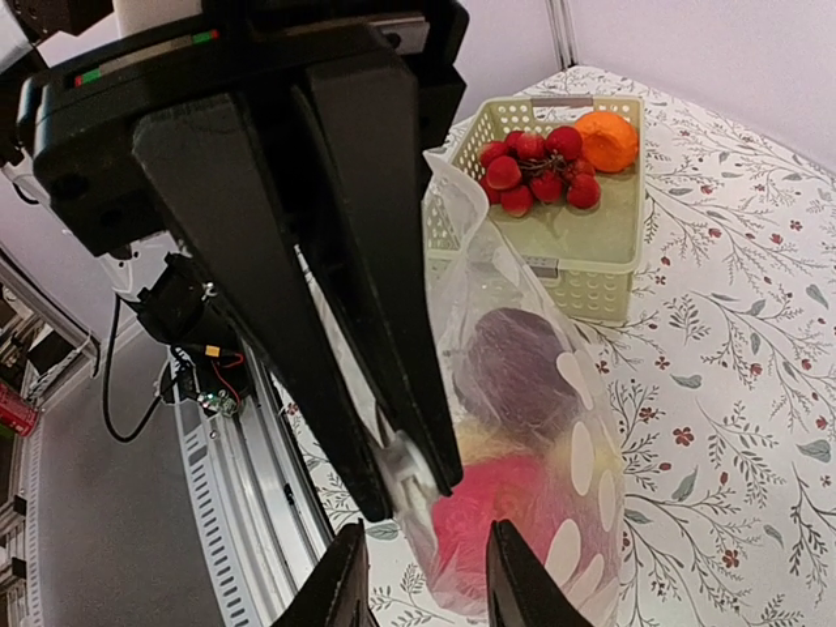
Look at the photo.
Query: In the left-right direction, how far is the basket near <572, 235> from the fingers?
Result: right: 16.4 centimeters
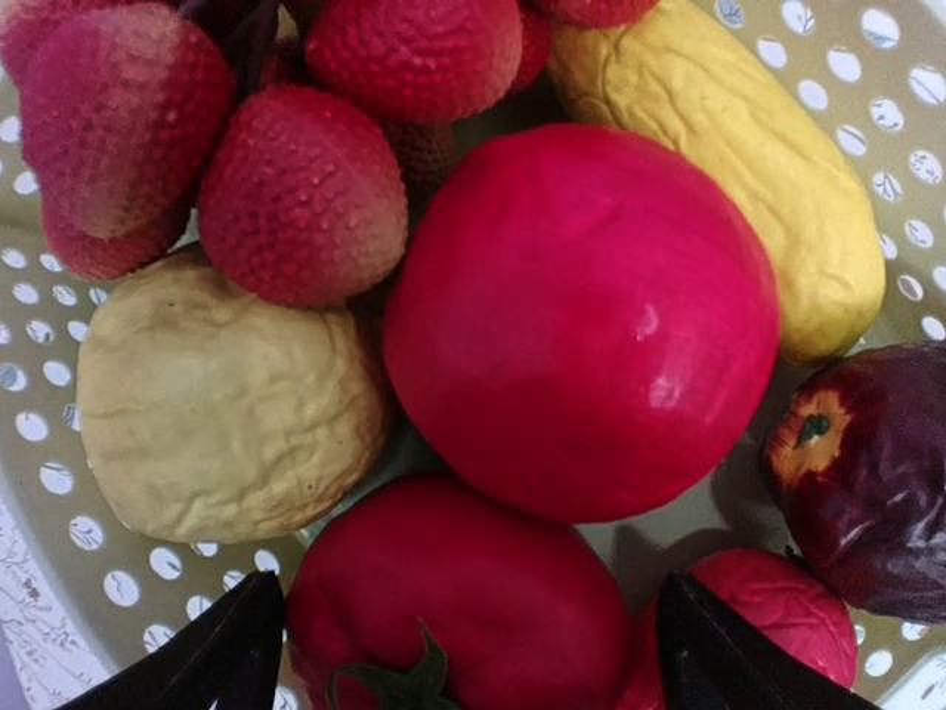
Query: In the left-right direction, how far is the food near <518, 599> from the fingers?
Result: right: 0.9 centimeters
